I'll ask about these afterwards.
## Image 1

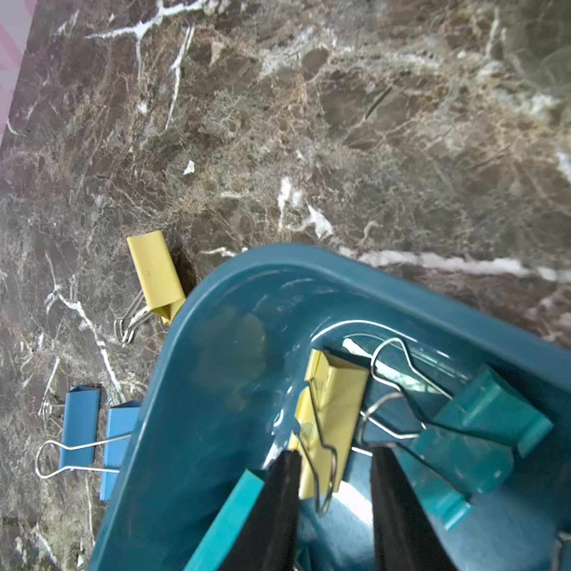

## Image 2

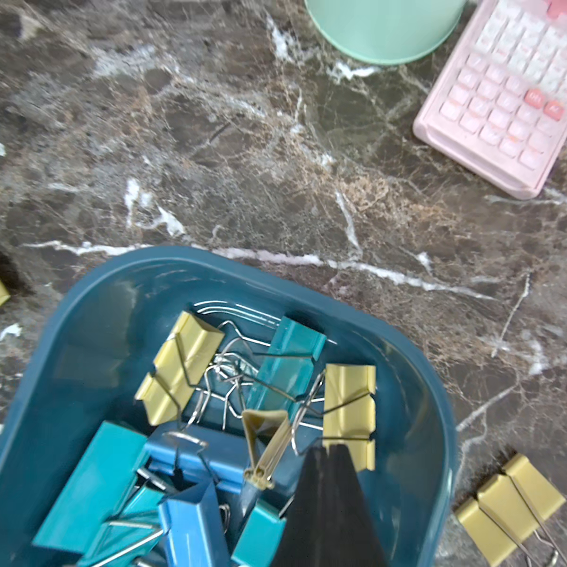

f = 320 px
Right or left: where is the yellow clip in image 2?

Left

